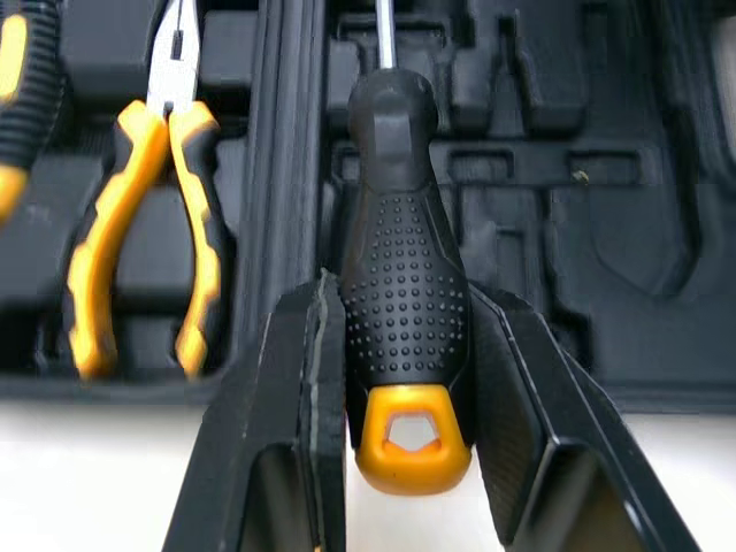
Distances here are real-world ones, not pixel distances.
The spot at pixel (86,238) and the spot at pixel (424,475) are 12.0 centimetres apart.
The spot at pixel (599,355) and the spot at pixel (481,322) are 8.5 centimetres apart.
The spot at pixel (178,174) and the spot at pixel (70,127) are 5.7 centimetres apart.
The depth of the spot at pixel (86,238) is 13.4 centimetres.
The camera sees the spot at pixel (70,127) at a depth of 16.4 centimetres.
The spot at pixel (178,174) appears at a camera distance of 14.4 centimetres.
